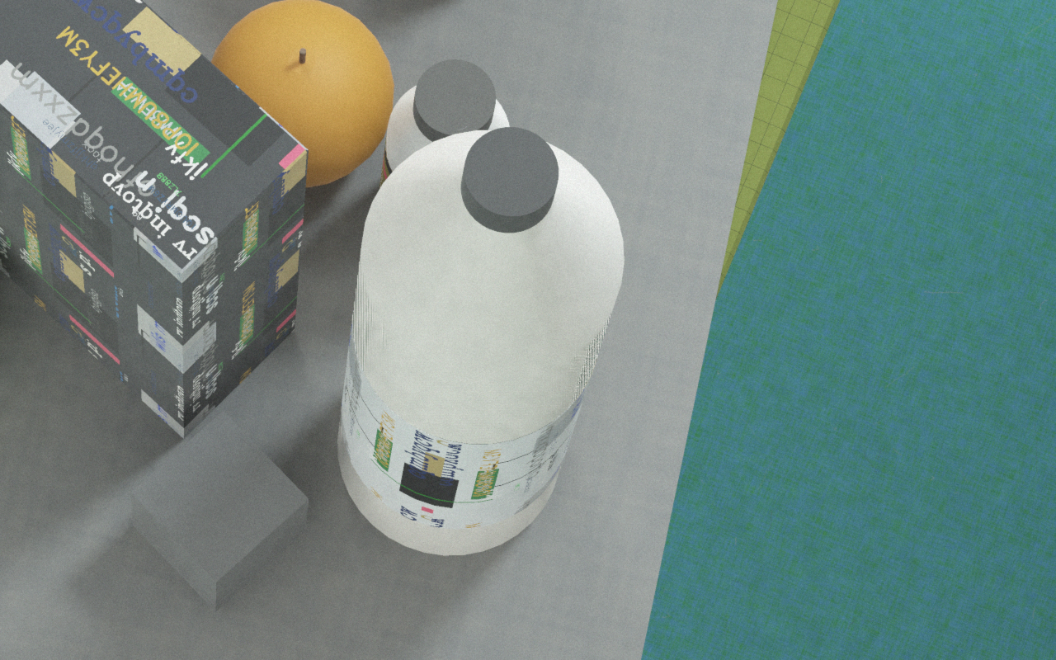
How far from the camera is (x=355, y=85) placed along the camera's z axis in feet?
4.822

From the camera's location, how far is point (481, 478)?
137.5 cm

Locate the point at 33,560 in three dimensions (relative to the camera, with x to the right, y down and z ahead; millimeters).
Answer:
(-190, 89, 1466)

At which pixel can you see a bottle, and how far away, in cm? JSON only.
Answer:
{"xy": [473, 337], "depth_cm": 124.7}

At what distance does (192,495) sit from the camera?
143.0 centimetres

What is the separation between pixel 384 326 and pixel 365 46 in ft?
0.785

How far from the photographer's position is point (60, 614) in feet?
4.791

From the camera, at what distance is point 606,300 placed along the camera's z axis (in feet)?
4.153

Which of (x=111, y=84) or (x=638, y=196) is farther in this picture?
(x=638, y=196)

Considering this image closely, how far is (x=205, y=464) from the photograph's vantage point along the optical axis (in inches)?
56.47

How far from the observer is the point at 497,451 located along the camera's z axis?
134.4 centimetres

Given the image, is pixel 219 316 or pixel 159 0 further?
pixel 159 0

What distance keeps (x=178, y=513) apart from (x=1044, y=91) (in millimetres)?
1118

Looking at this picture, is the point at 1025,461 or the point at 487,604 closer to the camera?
the point at 487,604

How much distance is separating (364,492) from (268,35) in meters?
0.181

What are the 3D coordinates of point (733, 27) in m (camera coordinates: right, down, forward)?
(0.084, -0.124, 1.558)

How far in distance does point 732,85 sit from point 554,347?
320 mm

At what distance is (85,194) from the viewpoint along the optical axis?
4.301 ft
